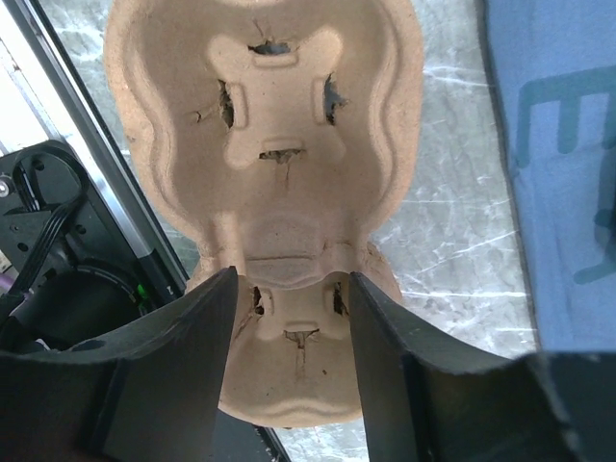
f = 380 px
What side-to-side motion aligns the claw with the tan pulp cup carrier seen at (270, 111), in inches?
Left 0.4 inches.
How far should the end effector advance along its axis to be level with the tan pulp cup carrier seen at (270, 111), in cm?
6.7 centimetres.
